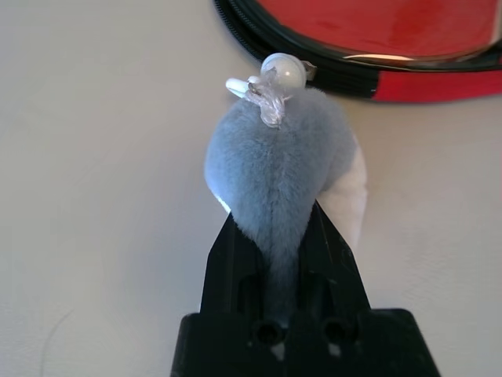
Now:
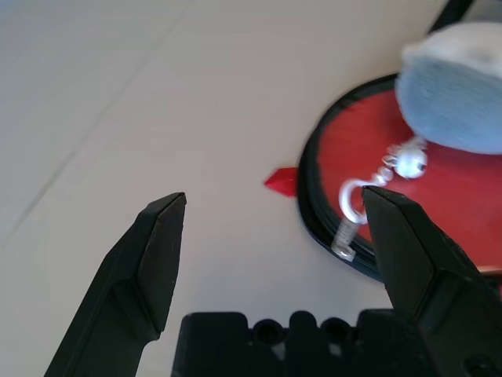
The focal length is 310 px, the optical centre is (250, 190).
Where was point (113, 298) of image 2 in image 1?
on the gripper
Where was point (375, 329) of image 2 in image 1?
on the gripper
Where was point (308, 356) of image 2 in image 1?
on the gripper
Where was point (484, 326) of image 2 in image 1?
on the gripper
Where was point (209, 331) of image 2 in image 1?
on the gripper
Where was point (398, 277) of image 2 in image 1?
on the gripper
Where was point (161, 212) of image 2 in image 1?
on the gripper
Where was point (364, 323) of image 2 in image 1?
on the gripper
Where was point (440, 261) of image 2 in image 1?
on the gripper
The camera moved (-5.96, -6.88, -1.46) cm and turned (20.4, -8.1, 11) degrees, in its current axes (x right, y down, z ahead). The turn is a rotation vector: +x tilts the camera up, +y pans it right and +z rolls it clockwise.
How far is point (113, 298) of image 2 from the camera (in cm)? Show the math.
Match in image 1: it moves with the camera, so can't triangulate
Depth: about 7.5 cm
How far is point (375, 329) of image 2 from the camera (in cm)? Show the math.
Match in image 1: it moves with the camera, so can't triangulate
Depth: about 6.1 cm
